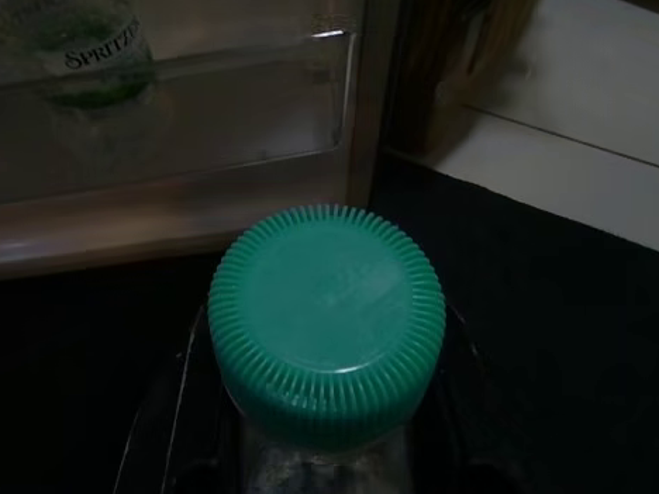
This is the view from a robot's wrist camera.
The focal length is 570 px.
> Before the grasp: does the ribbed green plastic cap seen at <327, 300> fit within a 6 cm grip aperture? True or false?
true
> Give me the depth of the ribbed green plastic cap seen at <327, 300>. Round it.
7 cm
